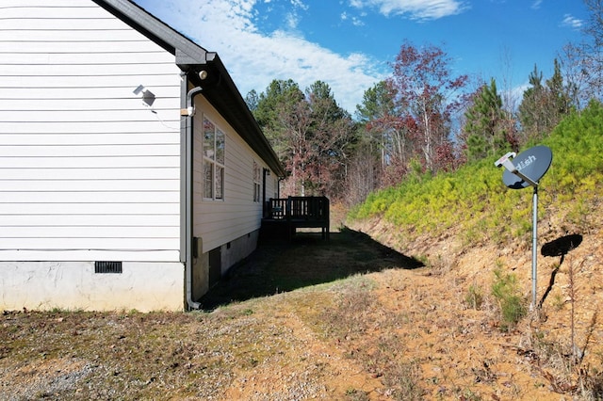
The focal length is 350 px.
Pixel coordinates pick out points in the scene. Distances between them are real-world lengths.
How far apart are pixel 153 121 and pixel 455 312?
4.69 meters

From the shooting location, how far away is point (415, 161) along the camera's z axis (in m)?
13.8

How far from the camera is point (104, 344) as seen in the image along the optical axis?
3.62 meters

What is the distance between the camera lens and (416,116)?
17984 mm

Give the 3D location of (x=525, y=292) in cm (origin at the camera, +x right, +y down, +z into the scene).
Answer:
(275, 113, 425)

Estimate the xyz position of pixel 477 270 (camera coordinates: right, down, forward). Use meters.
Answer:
(2.90, 1.16, 5.71)

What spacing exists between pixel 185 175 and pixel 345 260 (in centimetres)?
525

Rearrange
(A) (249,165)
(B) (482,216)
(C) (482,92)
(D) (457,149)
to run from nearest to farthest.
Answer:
(B) (482,216), (A) (249,165), (C) (482,92), (D) (457,149)

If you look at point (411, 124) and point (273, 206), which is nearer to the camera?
point (273, 206)

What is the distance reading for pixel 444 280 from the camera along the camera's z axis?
5941 millimetres

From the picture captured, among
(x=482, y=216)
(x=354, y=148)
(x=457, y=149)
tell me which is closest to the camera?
(x=482, y=216)

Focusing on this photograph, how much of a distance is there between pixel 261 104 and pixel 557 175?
3066 cm

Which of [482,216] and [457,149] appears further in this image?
[457,149]

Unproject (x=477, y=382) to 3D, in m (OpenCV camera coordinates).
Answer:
(1.37, 1.42, 2.69)

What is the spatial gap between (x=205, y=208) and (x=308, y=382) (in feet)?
11.2

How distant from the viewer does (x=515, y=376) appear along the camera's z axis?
107 inches

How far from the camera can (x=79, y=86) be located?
481 centimetres

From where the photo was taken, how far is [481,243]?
642 cm

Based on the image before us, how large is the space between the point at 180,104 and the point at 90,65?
4.63ft

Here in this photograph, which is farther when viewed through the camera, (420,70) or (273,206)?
(420,70)

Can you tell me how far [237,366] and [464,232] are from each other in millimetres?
5759

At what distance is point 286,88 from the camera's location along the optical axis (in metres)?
32.6

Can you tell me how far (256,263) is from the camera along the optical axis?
8688 millimetres
